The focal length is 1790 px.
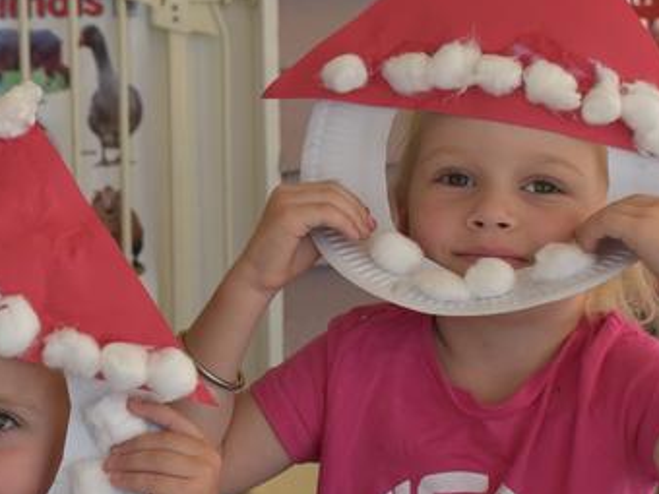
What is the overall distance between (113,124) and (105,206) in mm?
128

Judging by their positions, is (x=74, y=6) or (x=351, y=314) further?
(x=74, y=6)

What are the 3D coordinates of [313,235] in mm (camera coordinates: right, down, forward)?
(-13, -9, 1381)

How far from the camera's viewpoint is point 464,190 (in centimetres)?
134

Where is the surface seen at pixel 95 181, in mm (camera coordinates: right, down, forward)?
(-360, -102, 2750)

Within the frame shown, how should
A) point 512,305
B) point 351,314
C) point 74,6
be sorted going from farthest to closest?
1. point 74,6
2. point 351,314
3. point 512,305

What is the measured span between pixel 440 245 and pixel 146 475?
30 cm

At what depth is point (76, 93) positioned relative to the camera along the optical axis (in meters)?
2.68

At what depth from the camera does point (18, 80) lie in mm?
2682

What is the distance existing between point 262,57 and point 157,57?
6.5 inches

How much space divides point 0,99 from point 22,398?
8.0 inches

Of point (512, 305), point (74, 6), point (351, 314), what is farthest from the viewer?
point (74, 6)

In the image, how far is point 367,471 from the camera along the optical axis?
4.59 feet

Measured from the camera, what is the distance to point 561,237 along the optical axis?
1.31m

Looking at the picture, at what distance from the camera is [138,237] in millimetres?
2793

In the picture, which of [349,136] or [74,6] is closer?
[349,136]

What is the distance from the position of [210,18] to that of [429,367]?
141cm

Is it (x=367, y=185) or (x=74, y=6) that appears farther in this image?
(x=74, y=6)

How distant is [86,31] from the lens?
270 cm

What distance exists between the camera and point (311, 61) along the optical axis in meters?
1.36

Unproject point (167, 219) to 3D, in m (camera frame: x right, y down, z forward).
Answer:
(-0.25, -0.04, 2.79)

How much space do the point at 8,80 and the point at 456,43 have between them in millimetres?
1516

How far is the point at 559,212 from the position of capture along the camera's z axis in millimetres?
1307
